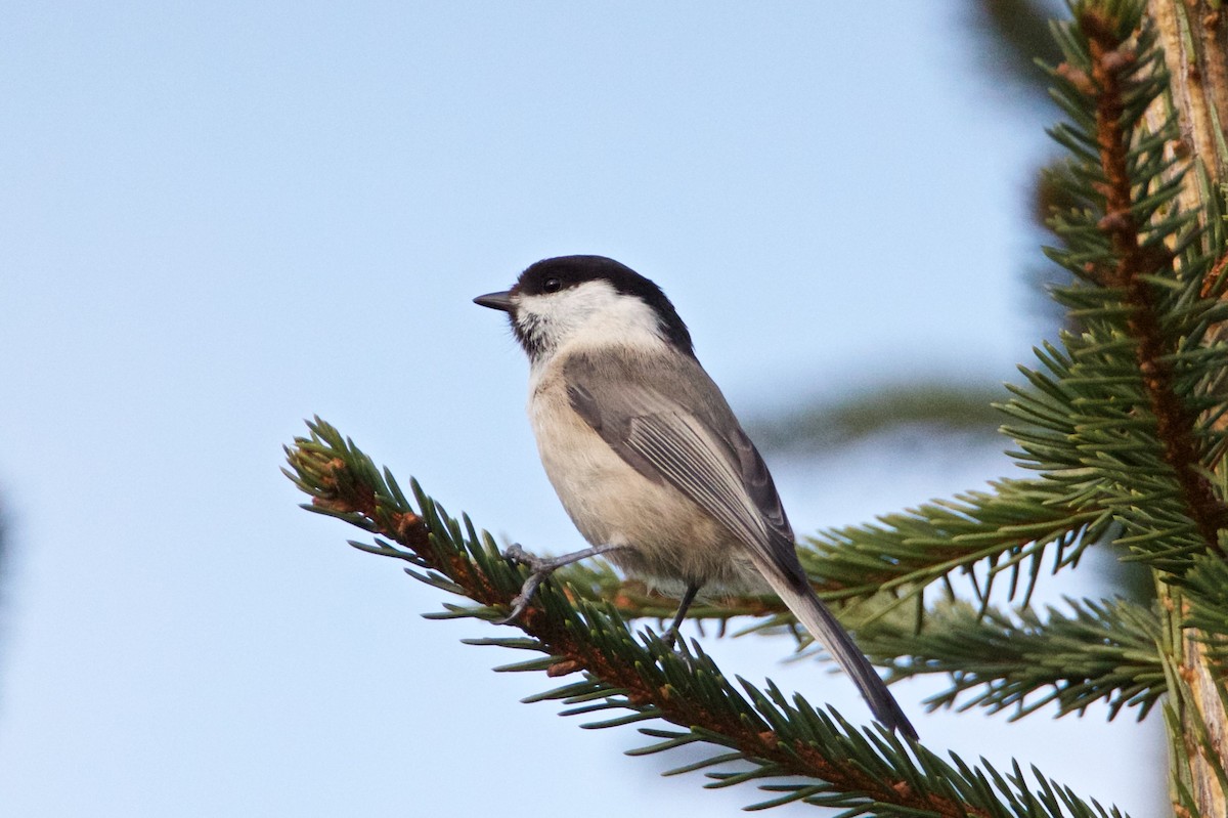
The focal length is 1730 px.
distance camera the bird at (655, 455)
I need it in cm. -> 32.0 cm
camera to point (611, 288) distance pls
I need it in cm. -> 38.2 cm
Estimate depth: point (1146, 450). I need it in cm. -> 21.1 cm
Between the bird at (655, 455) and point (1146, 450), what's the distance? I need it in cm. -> 12.3 cm
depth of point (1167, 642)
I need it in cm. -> 23.5 cm
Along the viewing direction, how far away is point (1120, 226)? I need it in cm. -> 19.1 cm
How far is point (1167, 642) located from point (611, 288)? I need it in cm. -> 17.6 cm
